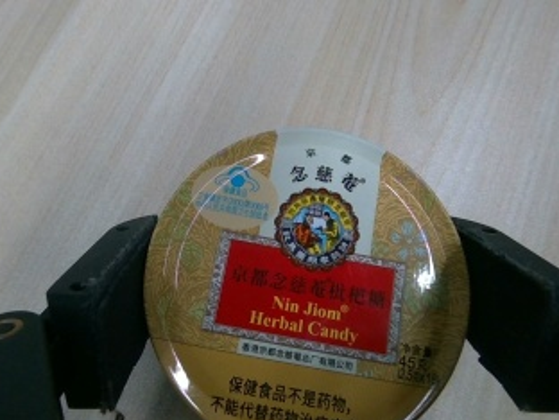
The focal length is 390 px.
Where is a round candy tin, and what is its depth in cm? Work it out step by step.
Location: (305, 282)
Endpoints: (146, 280), (466, 280)
Span in the image = 466 - 146 = 320 px
Real span ≈ 6.5 cm
Depth = focal length × real span / span in the image = 390 × 6.5 / 320 = 7.9 cm
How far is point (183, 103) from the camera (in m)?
0.123
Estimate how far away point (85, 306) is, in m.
0.064
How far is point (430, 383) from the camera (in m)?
0.073
